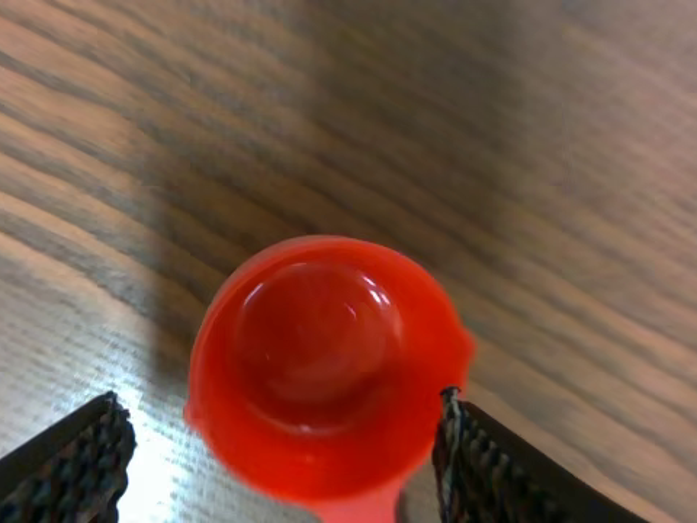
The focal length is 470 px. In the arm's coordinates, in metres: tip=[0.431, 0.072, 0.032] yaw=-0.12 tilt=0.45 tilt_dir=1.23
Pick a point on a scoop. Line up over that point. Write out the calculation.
Scoop: at (333, 349)
Going straight down, the gripper lands at: (269, 381)
Gap right in the image: about 0.018 m
Gap up in the image: about 0.009 m
Image right, in the arm's axes = (cos(yaw), sin(yaw)) = (cos(-0.12), sin(-0.12)) = (0.993, -0.120)
Image up, in the arm's axes = (-sin(yaw), cos(yaw)) = (0.120, 0.993)
Move = gap right * image right + gap up * image up = 0.018 * (0.993, -0.120) + 0.009 * (0.120, 0.993) = (0.019, 0.007) m
Target = tip + move = (0.431, 0.072) + (0.019, 0.007) = (0.450, 0.079) m
Length of the move = sqrt(0.019^2 + 0.007^2) = 0.02025 m
Lined up before moving (within 0.02 m)? 0.02025 >= 0.02, so no
